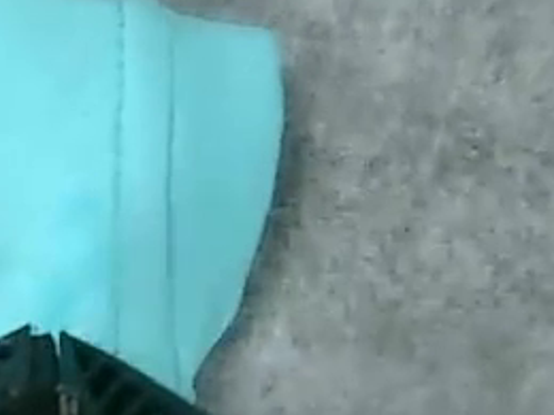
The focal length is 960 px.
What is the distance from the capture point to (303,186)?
172mm

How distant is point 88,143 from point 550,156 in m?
0.085

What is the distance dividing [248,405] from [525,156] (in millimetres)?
66

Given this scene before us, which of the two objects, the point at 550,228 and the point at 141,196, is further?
the point at 550,228

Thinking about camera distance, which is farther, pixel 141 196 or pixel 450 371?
pixel 450 371

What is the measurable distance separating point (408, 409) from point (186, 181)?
6.7 cm

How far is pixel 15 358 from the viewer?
0.119m

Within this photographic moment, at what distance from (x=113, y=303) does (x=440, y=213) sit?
0.212ft

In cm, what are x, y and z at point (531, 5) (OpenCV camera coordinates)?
(4.2, -3.4, 17.5)

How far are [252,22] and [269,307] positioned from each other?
0.050m

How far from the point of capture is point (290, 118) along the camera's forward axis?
170mm

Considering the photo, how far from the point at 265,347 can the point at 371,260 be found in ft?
0.081

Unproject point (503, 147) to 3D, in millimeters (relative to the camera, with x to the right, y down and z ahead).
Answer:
(39, -10, 180)

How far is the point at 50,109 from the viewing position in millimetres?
144

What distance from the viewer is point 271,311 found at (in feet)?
0.574

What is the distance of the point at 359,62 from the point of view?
17.0 cm

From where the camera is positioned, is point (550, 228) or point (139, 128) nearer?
point (139, 128)

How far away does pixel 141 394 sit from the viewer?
115 millimetres

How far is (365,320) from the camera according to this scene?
0.590 feet

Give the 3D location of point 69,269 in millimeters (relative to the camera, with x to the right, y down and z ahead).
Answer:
(-31, 9, 144)

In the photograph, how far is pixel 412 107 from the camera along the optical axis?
17.4 centimetres
